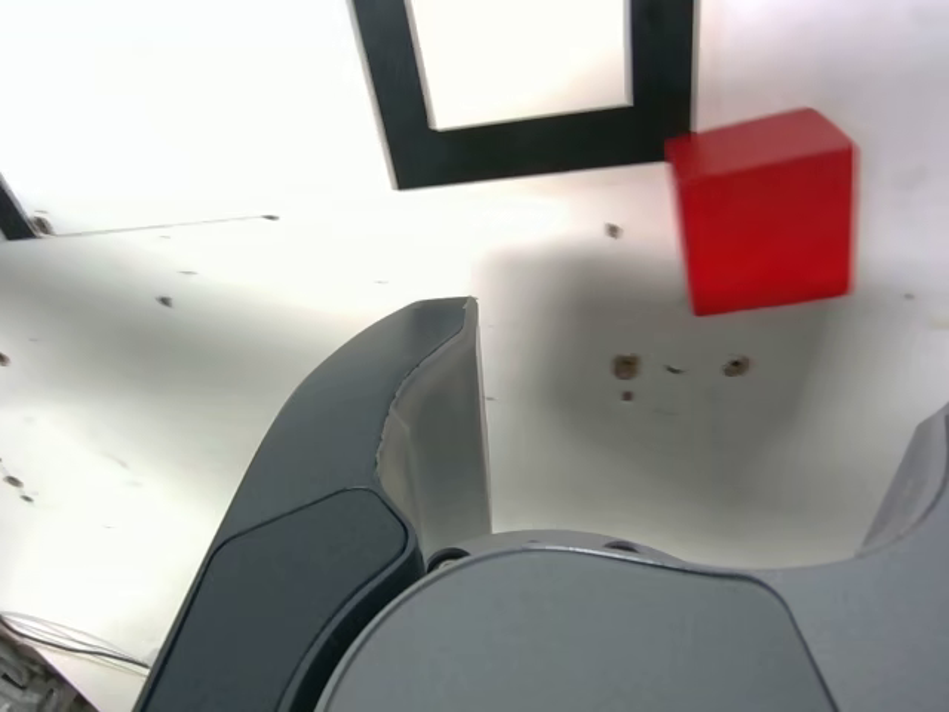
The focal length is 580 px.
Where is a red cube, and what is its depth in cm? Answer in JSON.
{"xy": [762, 208], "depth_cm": 14.5}
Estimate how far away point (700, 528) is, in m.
0.27
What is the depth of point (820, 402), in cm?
21.5
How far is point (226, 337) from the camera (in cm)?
26.0
